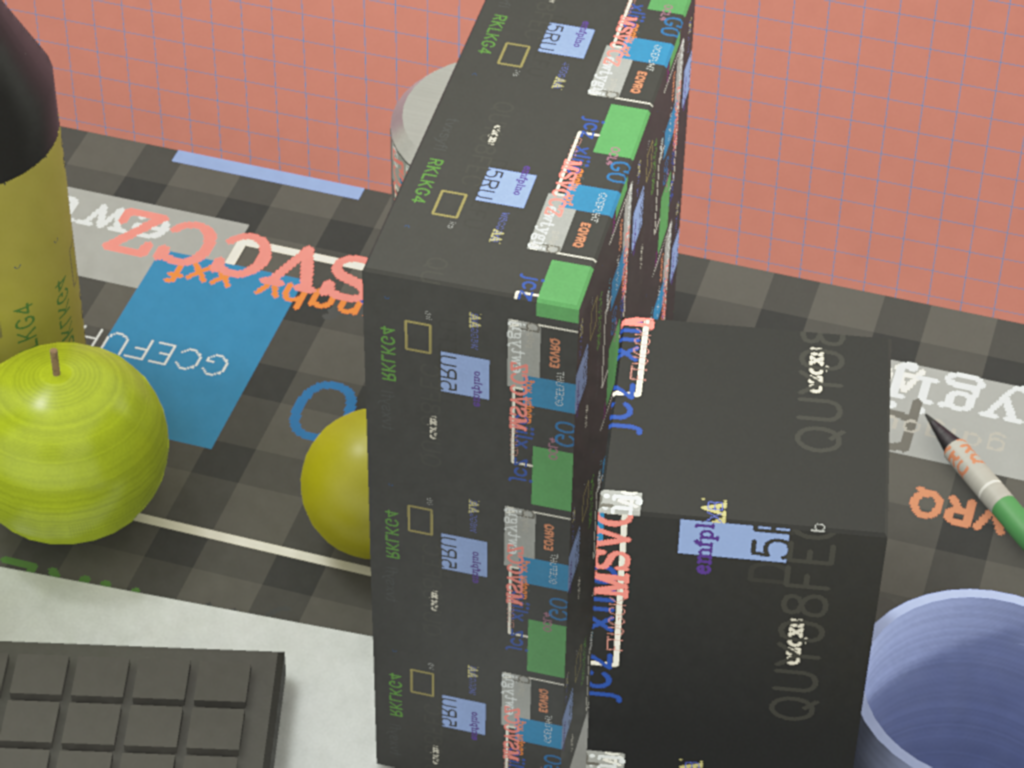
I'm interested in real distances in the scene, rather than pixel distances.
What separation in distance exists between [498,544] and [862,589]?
13.8cm

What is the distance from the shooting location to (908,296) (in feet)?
4.185

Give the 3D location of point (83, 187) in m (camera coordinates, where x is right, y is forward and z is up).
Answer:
(-0.164, 1.084, 0.075)

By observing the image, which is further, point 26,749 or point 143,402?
point 143,402

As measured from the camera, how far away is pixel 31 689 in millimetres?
876

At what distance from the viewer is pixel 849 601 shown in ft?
2.278

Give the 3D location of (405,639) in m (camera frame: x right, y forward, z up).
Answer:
(-0.031, 0.834, -0.075)

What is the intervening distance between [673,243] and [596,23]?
9.7 centimetres

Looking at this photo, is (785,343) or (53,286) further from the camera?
(53,286)

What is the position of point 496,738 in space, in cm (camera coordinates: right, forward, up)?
(-0.5, 85.4, -10.7)

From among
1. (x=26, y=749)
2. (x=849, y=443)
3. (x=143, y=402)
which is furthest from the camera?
(x=143, y=402)

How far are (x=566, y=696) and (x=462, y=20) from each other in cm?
48.1

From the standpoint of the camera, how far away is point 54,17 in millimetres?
1317

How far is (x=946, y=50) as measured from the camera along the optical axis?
46.55 inches

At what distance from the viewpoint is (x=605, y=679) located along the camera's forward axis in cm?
72.4

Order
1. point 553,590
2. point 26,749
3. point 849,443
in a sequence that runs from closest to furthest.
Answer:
1. point 849,443
2. point 553,590
3. point 26,749

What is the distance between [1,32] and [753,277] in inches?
12.11

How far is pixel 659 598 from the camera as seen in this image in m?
0.701

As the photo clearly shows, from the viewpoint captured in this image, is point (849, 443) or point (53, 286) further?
point (53, 286)

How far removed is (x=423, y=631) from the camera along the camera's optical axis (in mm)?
830

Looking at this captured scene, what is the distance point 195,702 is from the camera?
0.875m

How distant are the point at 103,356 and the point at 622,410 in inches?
10.73

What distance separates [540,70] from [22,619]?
26.2cm
